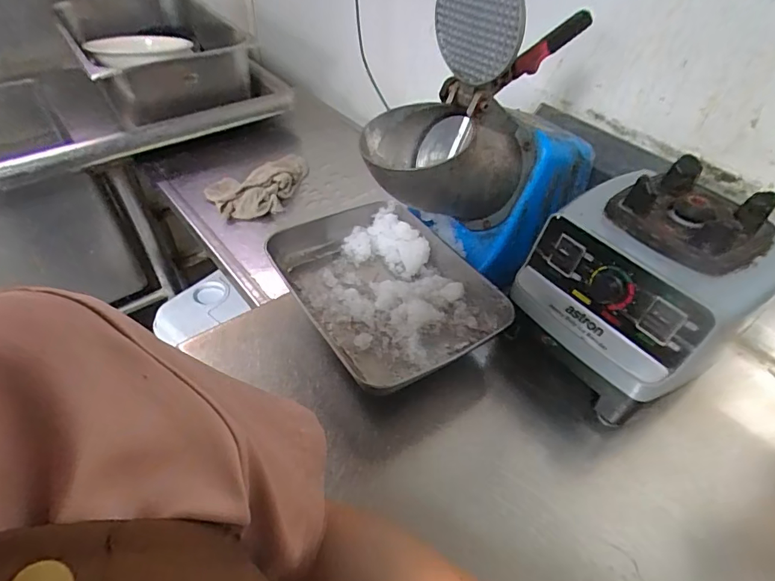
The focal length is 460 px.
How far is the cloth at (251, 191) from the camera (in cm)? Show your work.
Opposite edges: (207, 200), (306, 164)
Physical span ≈ 20.1 cm
Span in the image = sqrt((306 - 207)^2 + (200 - 164)^2) = 105 px
Depth = focal length * physical span / span in the image = 460 * 20.1 / 105 = 88.1 cm
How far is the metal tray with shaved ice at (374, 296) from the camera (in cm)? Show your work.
Opposite edges: (340, 211), (445, 366)
Physical span ≈ 21.9 cm
Span in the image = sqrt((445 - 340)^2 + (366 - 211)^2) = 187 px
Depth = focal length * physical span / span in the image = 460 * 21.9 / 187 = 53.9 cm
